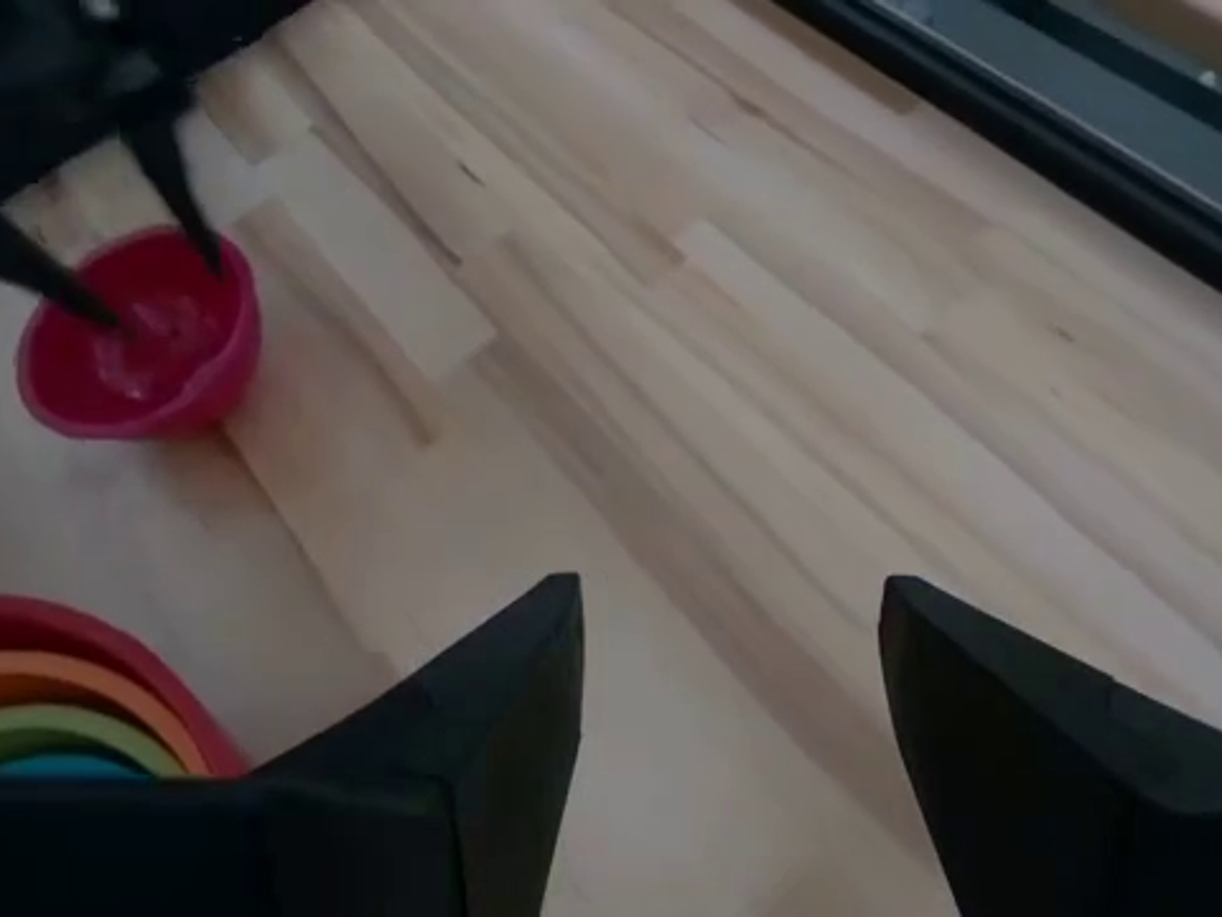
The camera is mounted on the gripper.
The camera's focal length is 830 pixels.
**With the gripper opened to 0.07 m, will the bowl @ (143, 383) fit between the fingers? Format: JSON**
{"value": false}

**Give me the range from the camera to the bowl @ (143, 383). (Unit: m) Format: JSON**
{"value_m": 0.418}

